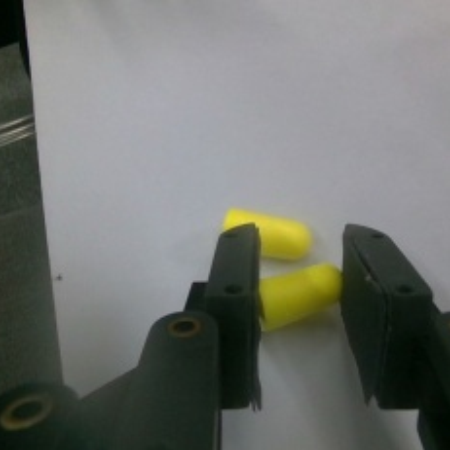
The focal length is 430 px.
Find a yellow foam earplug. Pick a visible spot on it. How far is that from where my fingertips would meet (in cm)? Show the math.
Where the fingertips would meet: at (295, 257), depth ≈ 11.2 cm
Yellow foam earplug: at (285, 232), depth ≈ 11.8 cm
Forward = object depth - fingertip depth = 11.8 - 11.2 = 0.6 cm
Right of the fingertips ≈ -0.2 cm
Down from the fingertips ≈ -0.7 cm
Straight-line distance = √(forward² + right² + down²) = √(0.6² + (-0.2)² + (-0.7)²) = 0.9 cm
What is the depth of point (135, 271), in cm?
12.7
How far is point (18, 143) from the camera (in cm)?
126.1
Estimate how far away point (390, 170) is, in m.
0.138
